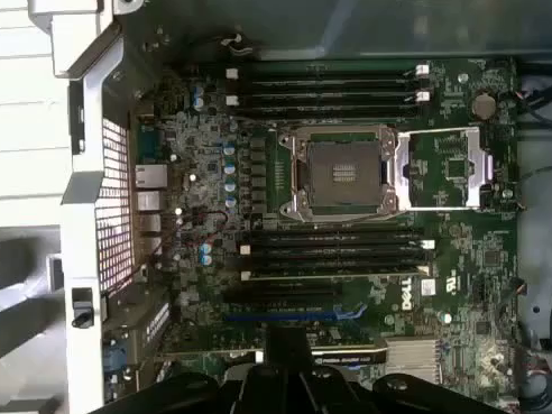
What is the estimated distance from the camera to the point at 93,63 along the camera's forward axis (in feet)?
0.707

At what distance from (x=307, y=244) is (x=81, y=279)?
192mm

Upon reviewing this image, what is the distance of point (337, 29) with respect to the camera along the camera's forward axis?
0.299 metres

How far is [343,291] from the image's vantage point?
0.361 m

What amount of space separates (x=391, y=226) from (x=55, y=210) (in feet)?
0.921

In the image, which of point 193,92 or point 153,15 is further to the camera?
point 193,92

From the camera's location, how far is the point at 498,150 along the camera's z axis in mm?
368

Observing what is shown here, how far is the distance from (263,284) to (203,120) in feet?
0.456

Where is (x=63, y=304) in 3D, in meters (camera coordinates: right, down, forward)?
(-0.181, 0.083, 0.365)

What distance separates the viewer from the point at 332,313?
0.354 m

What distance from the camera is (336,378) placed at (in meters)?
0.119

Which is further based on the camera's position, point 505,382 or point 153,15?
point 505,382

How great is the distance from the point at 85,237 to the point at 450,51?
11.91 inches

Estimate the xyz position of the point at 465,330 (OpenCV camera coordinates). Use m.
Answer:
(0.155, 0.101, 0.367)

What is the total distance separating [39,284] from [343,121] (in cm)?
28.7

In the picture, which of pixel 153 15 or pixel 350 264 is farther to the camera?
pixel 350 264

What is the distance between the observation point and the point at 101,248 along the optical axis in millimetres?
214

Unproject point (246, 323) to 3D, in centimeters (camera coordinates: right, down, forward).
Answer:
(-2.4, 9.2, 34.7)

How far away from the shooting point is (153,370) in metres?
0.279

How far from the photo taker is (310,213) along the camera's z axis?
1.173 feet

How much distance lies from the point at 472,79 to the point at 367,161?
0.110 meters
